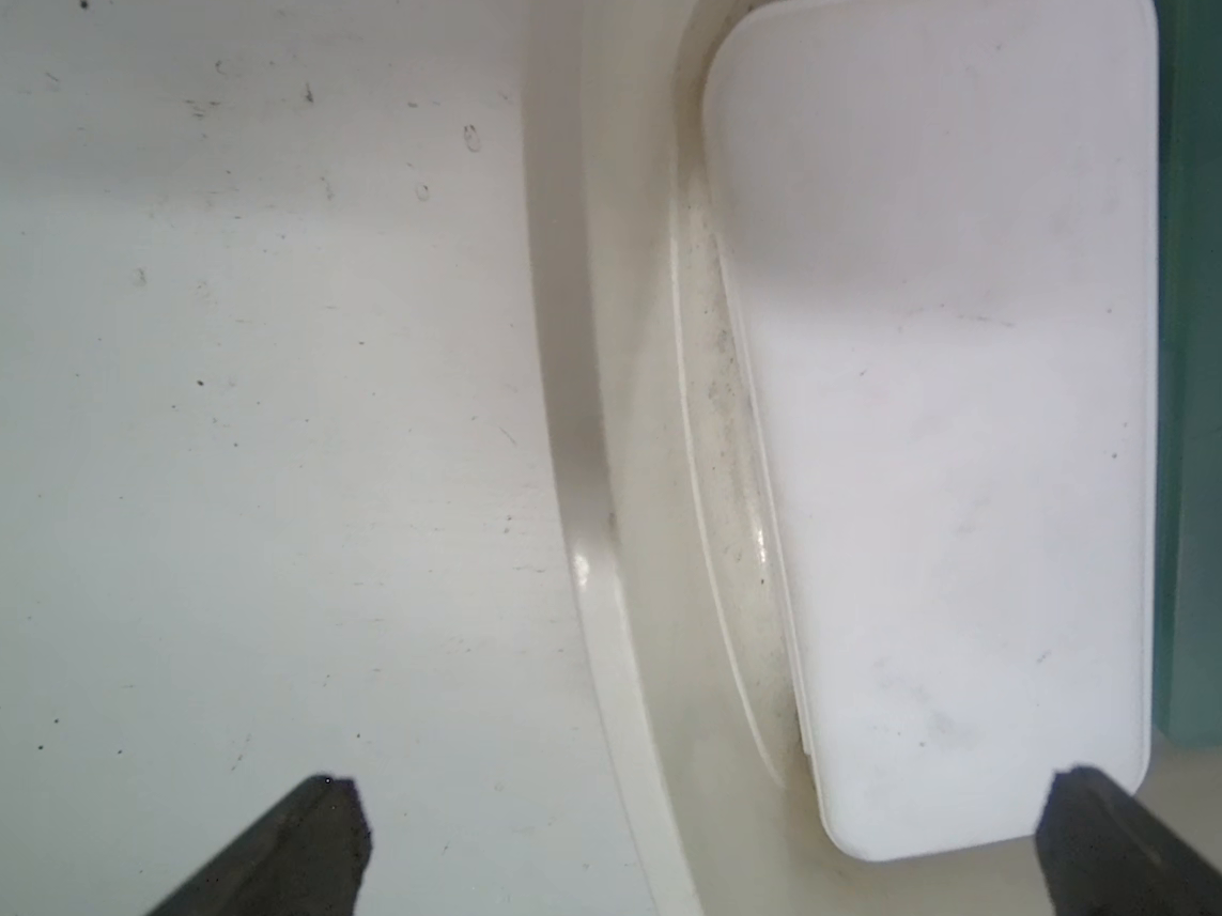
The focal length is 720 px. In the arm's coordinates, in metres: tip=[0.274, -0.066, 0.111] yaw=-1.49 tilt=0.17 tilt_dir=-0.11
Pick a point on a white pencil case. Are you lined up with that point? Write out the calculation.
White pencil case: pixel (936, 376)
Where the gripper would land: (699, 489)
Offset right in the image: about 0.052 m
Offset up in the image: about 0.034 m
Image right, in the arm's axes = (cos(yaw), sin(yaw)) = (cos(-1.49), sin(-1.49)) = (0.081, -0.997)
Image up, in the arm's axes = (-sin(yaw), cos(yaw)) = (0.997, 0.081)
Move = offset right * image right + offset up * image up = 0.052 * (0.081, -0.997) + 0.034 * (0.997, 0.081) = (0.038, -0.049) m
Goal = tip + move = (0.274, -0.066) + (0.038, -0.049) = (0.312, -0.115) m
Length of the move = sqrt(0.038^2 + (-0.049)^2) = 0.062 m
Lined up (within 0.02 m)? 0.062 >= 0.02, so no
